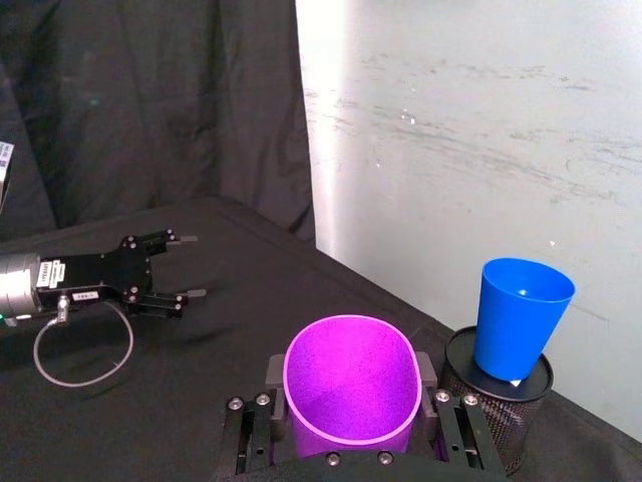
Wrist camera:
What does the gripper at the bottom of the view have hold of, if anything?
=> A purple cup
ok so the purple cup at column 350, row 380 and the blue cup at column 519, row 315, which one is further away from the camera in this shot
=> blue cup
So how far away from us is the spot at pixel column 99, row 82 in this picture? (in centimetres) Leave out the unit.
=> 70.9
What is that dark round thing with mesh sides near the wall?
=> A black wire-mesh container
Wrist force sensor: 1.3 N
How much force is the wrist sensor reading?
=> 1.3 N
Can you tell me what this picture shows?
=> A gripper holds a purple cup over a black-covered surface, with a blue cup resting on a dark mesh container to the right, another robot gripper to the left, and a scuffed pale wall and black curtain behind.
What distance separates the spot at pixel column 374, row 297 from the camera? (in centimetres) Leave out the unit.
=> 56.6
